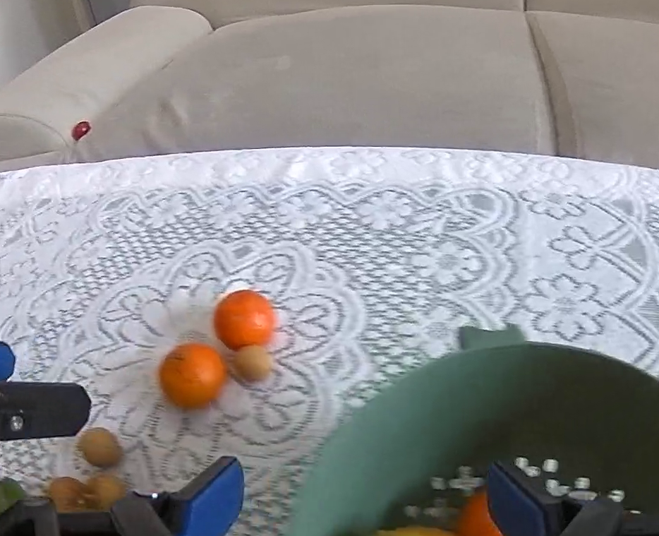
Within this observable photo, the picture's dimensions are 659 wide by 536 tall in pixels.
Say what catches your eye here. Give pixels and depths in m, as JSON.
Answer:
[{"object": "green bowl", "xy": [516, 390], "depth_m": 0.241}]

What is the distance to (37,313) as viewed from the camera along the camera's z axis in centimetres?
44.5

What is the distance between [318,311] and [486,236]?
0.153 meters

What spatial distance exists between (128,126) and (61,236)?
288mm

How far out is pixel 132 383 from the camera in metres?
0.363

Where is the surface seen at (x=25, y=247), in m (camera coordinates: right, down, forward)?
(-0.354, -0.035, 0.547)

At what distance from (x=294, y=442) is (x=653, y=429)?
203mm

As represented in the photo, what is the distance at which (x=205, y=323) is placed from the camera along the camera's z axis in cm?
39.5

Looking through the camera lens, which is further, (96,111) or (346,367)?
(96,111)

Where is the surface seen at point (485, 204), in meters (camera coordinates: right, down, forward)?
(0.137, -0.059, 0.456)

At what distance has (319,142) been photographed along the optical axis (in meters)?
0.611

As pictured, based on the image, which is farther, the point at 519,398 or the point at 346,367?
the point at 346,367

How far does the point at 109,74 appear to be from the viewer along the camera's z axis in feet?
3.076

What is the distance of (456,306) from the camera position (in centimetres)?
37.0

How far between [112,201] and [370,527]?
0.480m

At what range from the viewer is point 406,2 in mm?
1071

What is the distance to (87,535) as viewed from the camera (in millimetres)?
78

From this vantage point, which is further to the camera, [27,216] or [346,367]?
[27,216]
